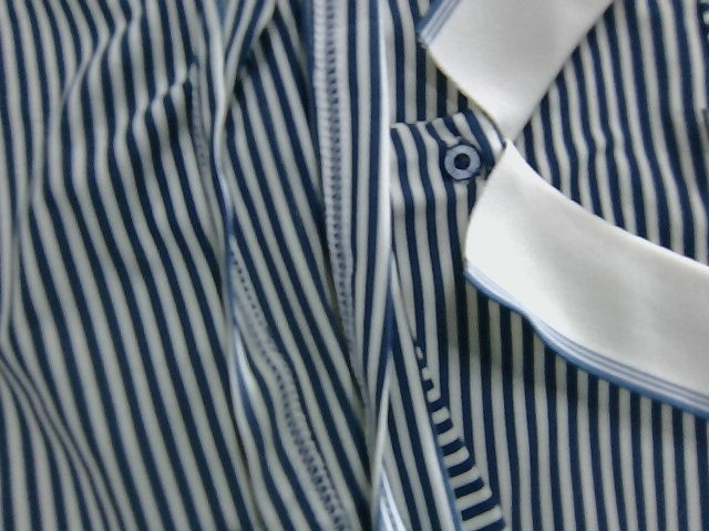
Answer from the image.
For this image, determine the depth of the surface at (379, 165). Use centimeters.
Approx. 14.2cm
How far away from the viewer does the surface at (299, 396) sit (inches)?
Approx. 5.6in
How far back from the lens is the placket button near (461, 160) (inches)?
Approx. 5.7in
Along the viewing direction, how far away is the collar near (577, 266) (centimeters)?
Approx. 14.4cm
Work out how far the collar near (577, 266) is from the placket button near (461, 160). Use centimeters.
Approx. 4.4cm
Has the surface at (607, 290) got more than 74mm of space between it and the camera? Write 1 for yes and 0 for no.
1
